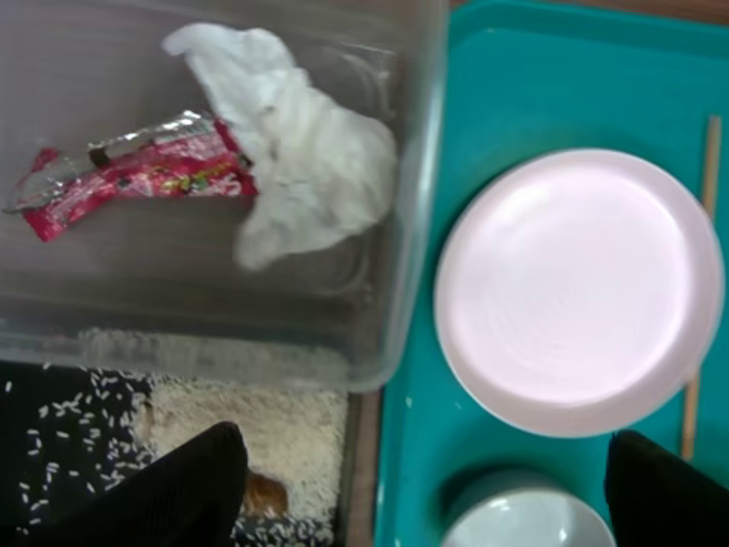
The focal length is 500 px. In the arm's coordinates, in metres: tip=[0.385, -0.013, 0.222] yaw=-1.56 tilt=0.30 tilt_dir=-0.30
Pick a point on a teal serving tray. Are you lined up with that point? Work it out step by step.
Teal serving tray: pixel (573, 76)
Spot straight below the gripper: (400, 304)
Gap right in the image ≈ 0.110 m
Gap up in the image ≈ 0.119 m
Image right, in the arm's axes = (cos(yaw), sin(yaw)) = (cos(-1.56), sin(-1.56)) = (0.011, -1.000)
Image up, in the arm's axes = (-sin(yaw), cos(yaw)) = (1.000, 0.011)
Move = gap right × image right + gap up × image up = 0.110 × (0.011, -1.000) + 0.119 × (1.000, 0.011) = (0.120, -0.109) m
Goal = tip + move = (0.385, -0.013) + (0.120, -0.109) = (0.505, -0.122) m
Distance to move = √(0.120² + (-0.109)²) = 0.162 m
Lined up (within 0.02 m)? 0.162 ≥ 0.02, so no
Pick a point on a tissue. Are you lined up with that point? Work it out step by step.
Tissue: pixel (321, 151)
Spot straight below the gripper: (400, 304)
Gap right in the image ≈ -0.040 m
Gap up in the image ≈ 0.069 m
Image right, in the arm's axes = (cos(yaw), sin(yaw)) = (cos(-1.56), sin(-1.56)) = (0.011, -1.000)
Image up, in the arm's axes = (-sin(yaw), cos(yaw)) = (1.000, 0.011)
Move = gap right × image right + gap up × image up = -0.040 × (0.011, -1.000) + 0.069 × (1.000, 0.011) = (0.069, 0.041) m
Goal = tip + move = (0.385, -0.013) + (0.069, 0.041) = (0.454, 0.028) m
Distance to move = √(0.069² + 0.041²) = 0.080 m
Lined up (within 0.02 m)? 0.080 ≥ 0.02, so no
